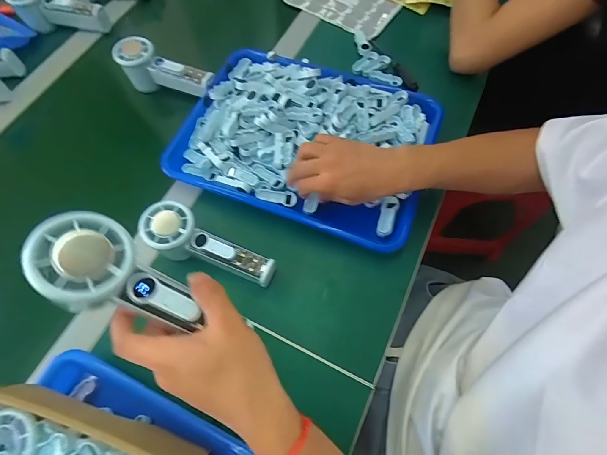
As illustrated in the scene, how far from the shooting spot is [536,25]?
0.44 m

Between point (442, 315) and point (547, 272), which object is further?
point (442, 315)

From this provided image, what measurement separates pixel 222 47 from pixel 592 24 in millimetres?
991

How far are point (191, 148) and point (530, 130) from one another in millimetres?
415

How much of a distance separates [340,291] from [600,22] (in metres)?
0.48

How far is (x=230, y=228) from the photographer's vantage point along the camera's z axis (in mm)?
424

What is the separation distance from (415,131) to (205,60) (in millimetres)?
977

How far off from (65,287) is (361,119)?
1.236 ft

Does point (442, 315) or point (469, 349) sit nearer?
point (469, 349)

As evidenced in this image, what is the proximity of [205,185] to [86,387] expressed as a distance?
0.25 m

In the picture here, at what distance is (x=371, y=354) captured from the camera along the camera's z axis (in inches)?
15.11

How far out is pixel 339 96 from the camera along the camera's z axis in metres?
0.44

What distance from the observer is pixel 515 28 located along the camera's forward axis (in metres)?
0.45

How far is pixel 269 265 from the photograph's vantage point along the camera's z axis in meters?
0.35

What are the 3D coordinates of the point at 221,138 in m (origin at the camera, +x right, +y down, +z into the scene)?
(-0.112, -0.122, 0.432)

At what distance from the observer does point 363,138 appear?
0.42 meters

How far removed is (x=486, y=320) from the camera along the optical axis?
39.5 cm

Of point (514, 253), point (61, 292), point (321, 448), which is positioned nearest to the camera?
point (61, 292)

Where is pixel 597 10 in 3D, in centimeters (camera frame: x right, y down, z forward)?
(36.7, -27.1, 39.5)

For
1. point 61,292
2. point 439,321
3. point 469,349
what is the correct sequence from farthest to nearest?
point 439,321
point 469,349
point 61,292

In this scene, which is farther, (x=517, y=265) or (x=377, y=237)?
(x=517, y=265)

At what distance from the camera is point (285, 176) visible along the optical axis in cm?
42.3

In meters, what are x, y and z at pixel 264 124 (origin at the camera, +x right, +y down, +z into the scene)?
(-0.052, -0.137, 0.419)
